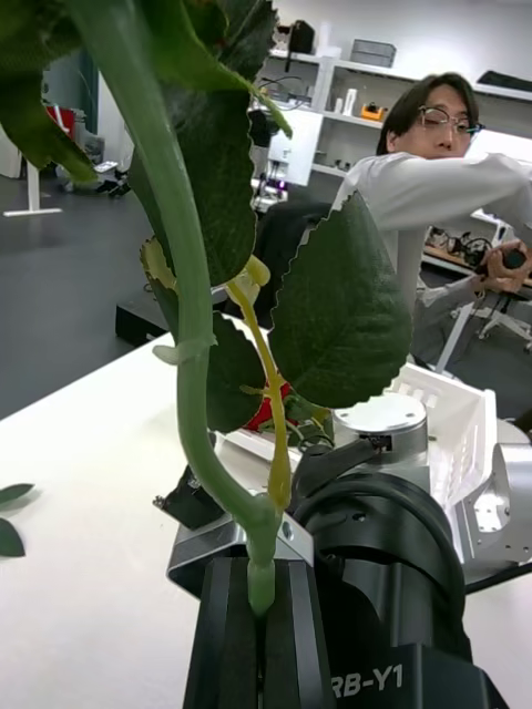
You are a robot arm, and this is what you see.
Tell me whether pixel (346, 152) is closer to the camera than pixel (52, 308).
no
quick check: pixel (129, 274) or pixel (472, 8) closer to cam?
pixel (129, 274)
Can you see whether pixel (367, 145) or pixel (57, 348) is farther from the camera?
pixel (367, 145)
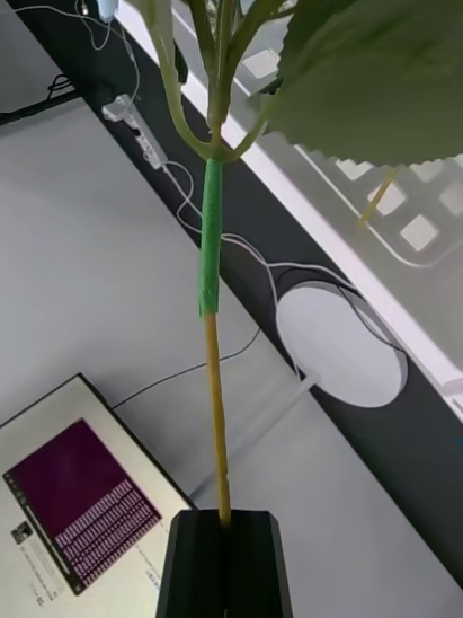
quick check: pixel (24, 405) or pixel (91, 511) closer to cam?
pixel (91, 511)
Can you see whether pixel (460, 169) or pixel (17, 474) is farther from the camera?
pixel (17, 474)
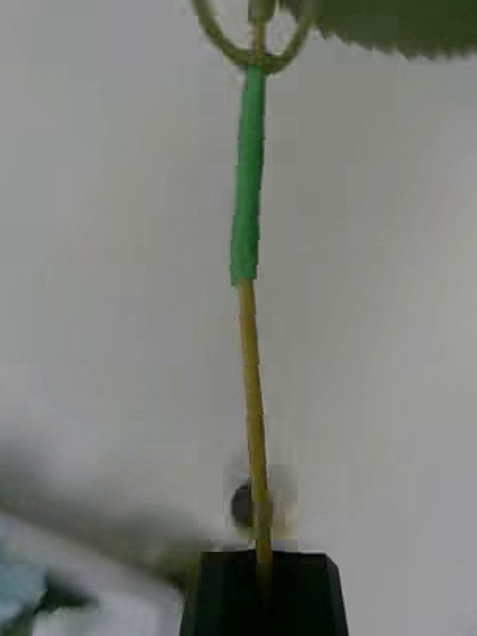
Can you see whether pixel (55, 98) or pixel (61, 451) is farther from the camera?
pixel (61, 451)
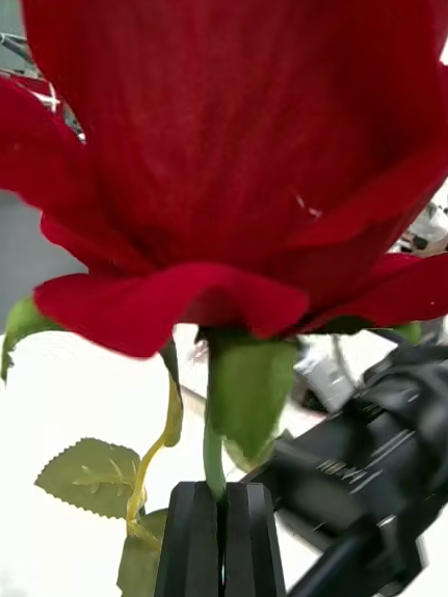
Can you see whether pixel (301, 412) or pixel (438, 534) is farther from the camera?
pixel (301, 412)
